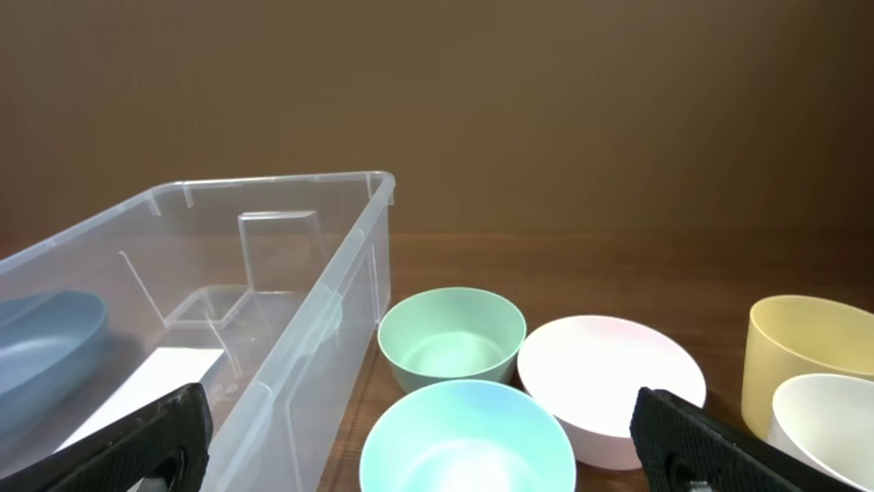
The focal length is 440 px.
Operator: After a 30 centimetres push forward along its pointing axis, is the end effector still shy of the light blue bowl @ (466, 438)? Return a boolean.
Robot: False
Operator: Q: in the end effector's frame, how should the end effector translate to align with the light blue bowl, in cm? Roughly is fine. Spell it out.
Robot: Right two centimetres, then down eighteen centimetres.
